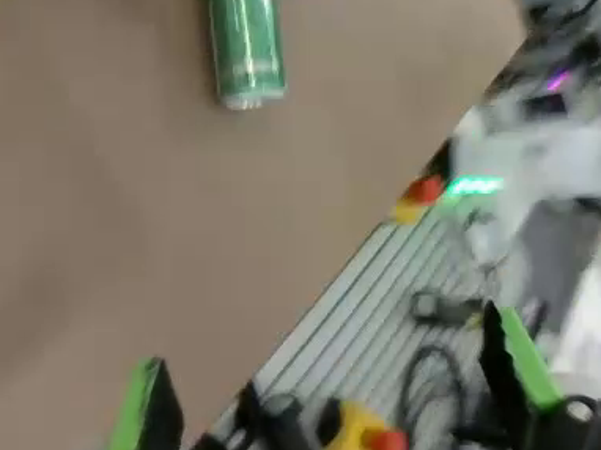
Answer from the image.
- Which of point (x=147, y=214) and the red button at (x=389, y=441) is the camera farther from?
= red button at (x=389, y=441)
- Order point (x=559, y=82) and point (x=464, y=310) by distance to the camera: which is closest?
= point (x=464, y=310)
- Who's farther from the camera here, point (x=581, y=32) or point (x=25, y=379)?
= point (x=581, y=32)
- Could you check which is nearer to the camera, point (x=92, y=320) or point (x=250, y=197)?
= point (x=92, y=320)
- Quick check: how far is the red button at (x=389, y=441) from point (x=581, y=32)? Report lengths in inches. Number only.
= 86.5
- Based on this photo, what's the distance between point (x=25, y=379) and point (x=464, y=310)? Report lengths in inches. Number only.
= 28.4
